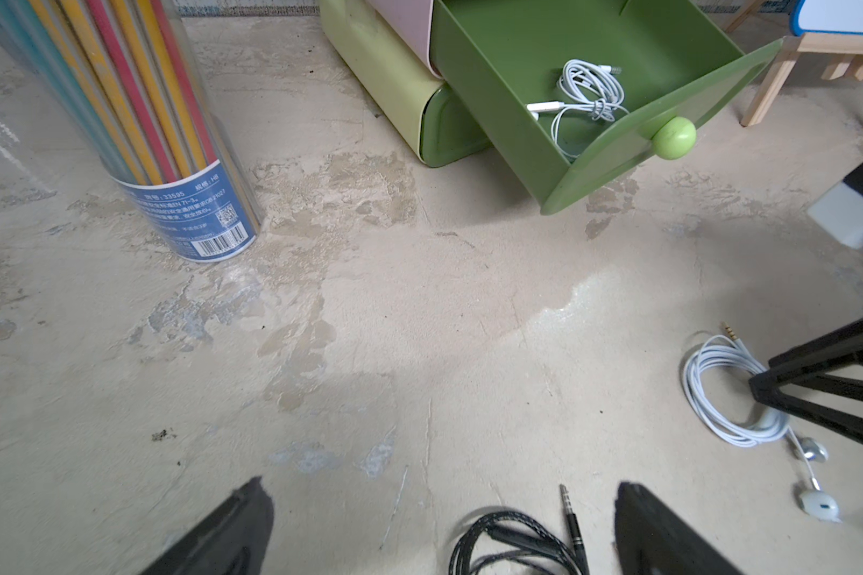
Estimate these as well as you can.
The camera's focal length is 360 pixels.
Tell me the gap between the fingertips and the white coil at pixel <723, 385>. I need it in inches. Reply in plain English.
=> The separation between the fingertips and the white coil at pixel <723, 385> measures 10.1 in.
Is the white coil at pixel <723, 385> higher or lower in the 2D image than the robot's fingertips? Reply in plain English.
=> The white coil at pixel <723, 385> is higher in the 2D image.
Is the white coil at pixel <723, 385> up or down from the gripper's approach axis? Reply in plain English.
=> In the gripper frame, pointing straight at the white coil at pixel <723, 385> requires the gripper to move down.
